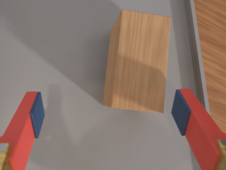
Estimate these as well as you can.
The distance from the camera to point (35, 154) comes out to 18.5 centimetres.
Between the block located at (137, 62) and the tray located at (64, 58), the distance is 7.3 centimetres.
The distance of point (2, 128) from point (35, 154) is about 3.6 centimetres.
The distance from the camera to the block located at (137, 62) is 15.5 centimetres.
The estimated depth of the tray located at (64, 58) from the camera is 19.4 centimetres.
Seen from the camera, point (156, 126) lies at a depth of 20.6 centimetres.
From the lens, point (7, 107) is about 18.3 centimetres away.
The 3D distance between point (133, 3) and point (156, 126) comes to 11.8 centimetres.
